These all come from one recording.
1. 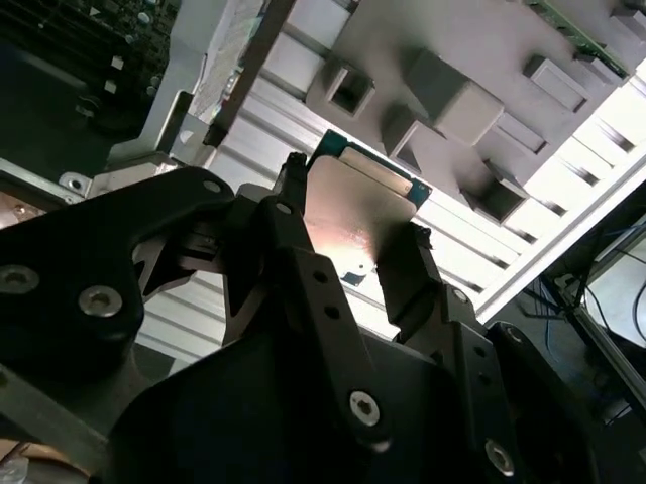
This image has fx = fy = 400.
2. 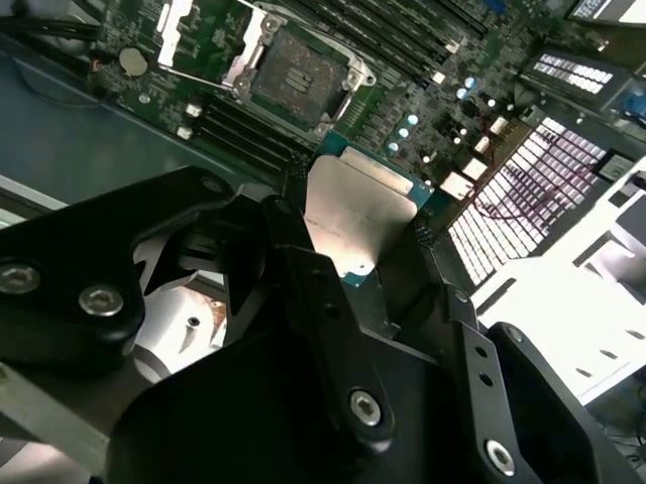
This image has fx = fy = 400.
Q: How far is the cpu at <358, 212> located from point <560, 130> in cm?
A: The distance is about 19.8 centimetres.
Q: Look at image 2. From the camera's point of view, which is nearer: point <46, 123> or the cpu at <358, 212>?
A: The cpu at <358, 212> is the nearer one.
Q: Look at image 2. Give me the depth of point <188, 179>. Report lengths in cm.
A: 10.2 centimetres or so.
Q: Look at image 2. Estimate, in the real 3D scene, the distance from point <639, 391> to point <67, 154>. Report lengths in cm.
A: approx 238.5 centimetres
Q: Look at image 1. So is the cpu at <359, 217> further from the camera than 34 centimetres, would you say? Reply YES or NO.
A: NO
